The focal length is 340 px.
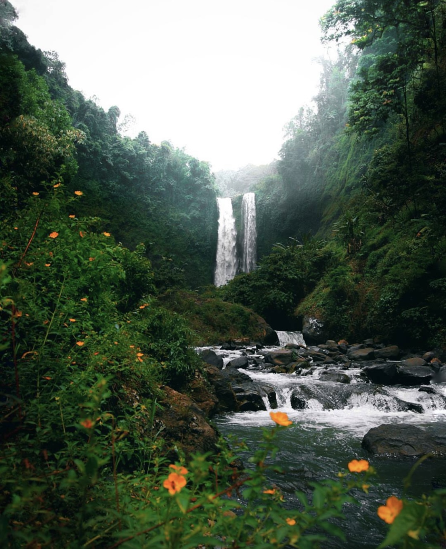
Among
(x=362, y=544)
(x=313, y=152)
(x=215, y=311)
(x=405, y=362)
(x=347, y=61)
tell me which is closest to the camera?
(x=362, y=544)

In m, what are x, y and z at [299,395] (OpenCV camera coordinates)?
(1.68, 2.65, 7.43)

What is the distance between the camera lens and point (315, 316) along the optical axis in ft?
50.6

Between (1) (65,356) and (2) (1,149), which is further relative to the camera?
(2) (1,149)

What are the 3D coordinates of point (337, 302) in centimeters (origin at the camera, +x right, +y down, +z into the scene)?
(521, 126, 1527)

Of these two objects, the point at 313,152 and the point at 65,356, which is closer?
the point at 65,356

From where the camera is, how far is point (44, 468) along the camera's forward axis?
1562mm

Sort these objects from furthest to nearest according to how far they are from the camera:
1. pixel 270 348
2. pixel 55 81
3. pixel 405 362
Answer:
1. pixel 55 81
2. pixel 270 348
3. pixel 405 362

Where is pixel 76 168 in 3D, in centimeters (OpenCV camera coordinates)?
(-860, -619, 1978)

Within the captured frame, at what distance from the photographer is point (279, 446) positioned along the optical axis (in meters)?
4.98

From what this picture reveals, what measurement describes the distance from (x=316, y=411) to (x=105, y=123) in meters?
28.2

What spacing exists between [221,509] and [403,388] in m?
8.31

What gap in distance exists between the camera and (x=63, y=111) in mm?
17859

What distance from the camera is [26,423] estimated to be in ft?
4.82

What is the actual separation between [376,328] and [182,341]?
10369 mm

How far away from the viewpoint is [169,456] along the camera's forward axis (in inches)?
118

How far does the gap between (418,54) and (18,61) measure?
63.1ft

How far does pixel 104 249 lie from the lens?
11.6 feet

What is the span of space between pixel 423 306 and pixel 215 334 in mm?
8210

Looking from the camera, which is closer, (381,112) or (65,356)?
(65,356)

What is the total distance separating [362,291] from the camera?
14.9 meters

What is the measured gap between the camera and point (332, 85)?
36594 millimetres

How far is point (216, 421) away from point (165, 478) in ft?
16.9
